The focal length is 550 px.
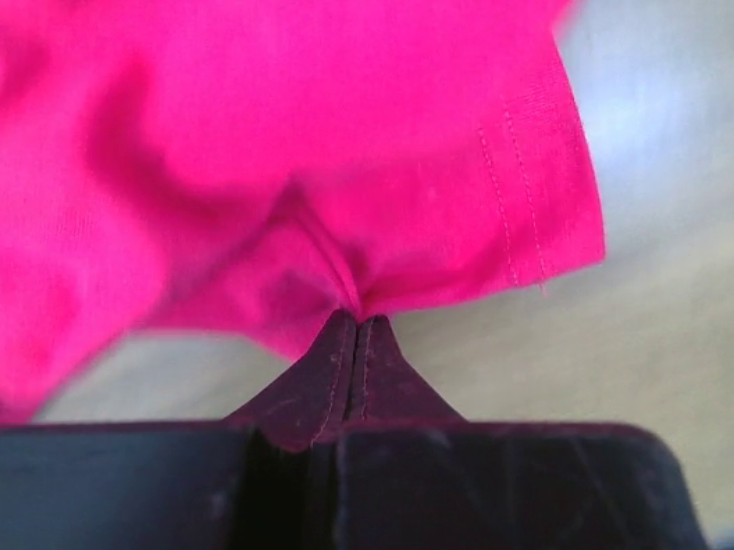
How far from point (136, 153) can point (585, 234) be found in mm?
120

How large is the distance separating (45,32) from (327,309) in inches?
3.92

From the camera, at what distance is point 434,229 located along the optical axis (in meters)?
0.14

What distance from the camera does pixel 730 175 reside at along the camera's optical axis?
0.445ft

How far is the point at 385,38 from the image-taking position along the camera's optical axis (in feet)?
0.41

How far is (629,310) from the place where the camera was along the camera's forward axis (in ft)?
0.50

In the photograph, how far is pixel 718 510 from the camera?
17.9cm

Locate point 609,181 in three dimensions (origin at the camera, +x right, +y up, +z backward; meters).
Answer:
(0.063, 0.024, -0.139)

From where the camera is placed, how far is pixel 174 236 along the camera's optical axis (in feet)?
0.48

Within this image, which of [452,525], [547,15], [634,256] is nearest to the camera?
[452,525]

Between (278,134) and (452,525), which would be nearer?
(452,525)

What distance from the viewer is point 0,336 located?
0.541 feet

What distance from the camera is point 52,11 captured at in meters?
0.13

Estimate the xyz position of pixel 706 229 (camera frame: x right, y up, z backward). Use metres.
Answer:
(0.091, 0.012, -0.142)

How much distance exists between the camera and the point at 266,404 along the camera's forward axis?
0.09 m

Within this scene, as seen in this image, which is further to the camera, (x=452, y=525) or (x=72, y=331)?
(x=72, y=331)

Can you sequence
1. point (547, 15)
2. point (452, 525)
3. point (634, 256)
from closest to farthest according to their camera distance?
point (452, 525)
point (547, 15)
point (634, 256)

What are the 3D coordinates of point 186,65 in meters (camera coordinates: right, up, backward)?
(-0.044, 0.051, -0.133)

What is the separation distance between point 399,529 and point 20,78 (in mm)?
154

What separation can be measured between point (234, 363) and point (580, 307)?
0.10m

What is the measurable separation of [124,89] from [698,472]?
0.672ft

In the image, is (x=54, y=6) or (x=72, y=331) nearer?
(x=54, y=6)

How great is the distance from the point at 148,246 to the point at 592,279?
0.400ft
